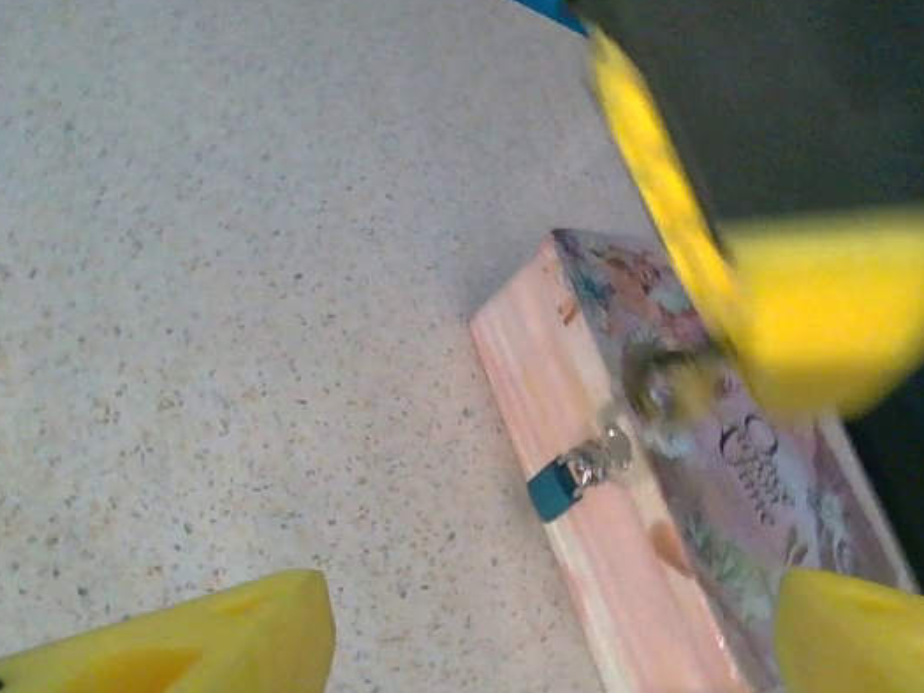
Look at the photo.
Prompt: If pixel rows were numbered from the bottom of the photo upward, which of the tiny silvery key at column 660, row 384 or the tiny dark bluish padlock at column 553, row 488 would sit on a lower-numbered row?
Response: the tiny dark bluish padlock

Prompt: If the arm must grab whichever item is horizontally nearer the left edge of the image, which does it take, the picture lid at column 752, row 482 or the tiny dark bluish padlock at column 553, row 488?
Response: the tiny dark bluish padlock

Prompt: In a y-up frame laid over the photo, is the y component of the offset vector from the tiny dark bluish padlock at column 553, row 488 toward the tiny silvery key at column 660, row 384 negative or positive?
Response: positive

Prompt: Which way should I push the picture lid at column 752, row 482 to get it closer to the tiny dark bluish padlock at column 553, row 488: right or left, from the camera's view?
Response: left

